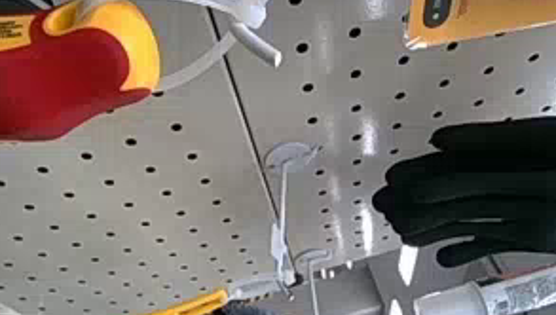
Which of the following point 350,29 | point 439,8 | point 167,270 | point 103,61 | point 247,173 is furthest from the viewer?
point 167,270

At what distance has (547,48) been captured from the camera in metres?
0.27

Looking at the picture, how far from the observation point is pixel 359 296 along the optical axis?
192.18 inches

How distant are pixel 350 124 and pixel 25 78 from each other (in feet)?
0.72

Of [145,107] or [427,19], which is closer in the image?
[427,19]

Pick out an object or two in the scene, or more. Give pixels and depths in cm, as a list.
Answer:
- red-and-yellow handle (52, 78): 9.3 cm
- black glove (520, 188): 22.6 cm

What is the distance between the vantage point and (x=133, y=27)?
0.10m

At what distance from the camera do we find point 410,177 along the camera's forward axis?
9.35 inches

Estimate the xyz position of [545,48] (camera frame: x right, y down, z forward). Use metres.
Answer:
(0.169, -0.069, 0.272)

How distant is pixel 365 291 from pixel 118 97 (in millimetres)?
5211

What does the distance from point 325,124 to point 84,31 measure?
0.657 ft

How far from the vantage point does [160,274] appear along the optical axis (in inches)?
14.96

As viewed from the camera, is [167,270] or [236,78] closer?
[236,78]

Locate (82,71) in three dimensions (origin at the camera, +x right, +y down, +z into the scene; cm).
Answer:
(-4.6, -2.0, 9.4)

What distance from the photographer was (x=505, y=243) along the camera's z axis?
10.33 inches

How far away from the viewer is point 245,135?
0.27 meters

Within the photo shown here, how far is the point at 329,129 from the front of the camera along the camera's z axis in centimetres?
28.3
